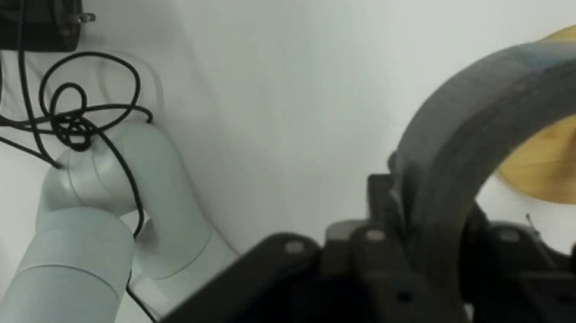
1. Which is nearer in depth, pixel (401,185) or pixel (192,137)? Reply in plain English.
pixel (401,185)
2. Which is nearer in depth, pixel (63,70) or pixel (421,231)? Reply in plain English.
pixel (421,231)
3. Which is nearer in depth, pixel (540,91) or pixel (454,89)? Reply in plain English.
pixel (540,91)
4. Pixel (111,103) is how far from the camera? Reply in plain English.
Looks like 46.6 cm.
5. What is the Euclidean distance between pixel (421,231) and pixel (111,103)? Reply in plain English.
Estimated: 38.6 cm.
6. In three-dimensional space, how far apart are pixel (401,185) and pixel (63,70)? Reply in plain English.
approx 38.2 cm
